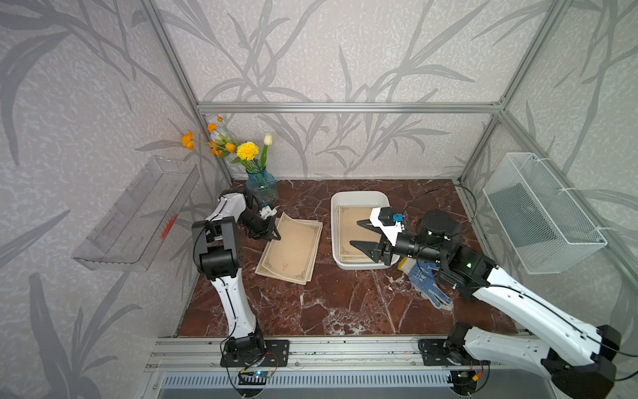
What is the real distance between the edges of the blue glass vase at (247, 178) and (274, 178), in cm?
11.3
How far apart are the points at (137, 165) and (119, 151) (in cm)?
6.8
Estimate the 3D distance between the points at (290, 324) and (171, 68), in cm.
94.8
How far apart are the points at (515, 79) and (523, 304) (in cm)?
81.5
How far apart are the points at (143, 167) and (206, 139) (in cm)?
35.5
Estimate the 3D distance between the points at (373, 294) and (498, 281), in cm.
48.5
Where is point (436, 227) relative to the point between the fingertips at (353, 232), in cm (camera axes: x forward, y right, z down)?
-13.6, 14.8, -2.8
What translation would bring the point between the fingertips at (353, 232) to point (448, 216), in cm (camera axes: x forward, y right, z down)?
-12.0, 17.8, -4.8
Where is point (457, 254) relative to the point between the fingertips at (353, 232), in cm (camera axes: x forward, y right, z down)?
-9.0, 21.0, 3.4
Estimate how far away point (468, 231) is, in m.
1.034
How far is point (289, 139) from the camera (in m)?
1.094
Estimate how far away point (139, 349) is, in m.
0.713
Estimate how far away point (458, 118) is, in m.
1.024
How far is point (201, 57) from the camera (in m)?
0.836
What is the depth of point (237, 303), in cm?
60.8
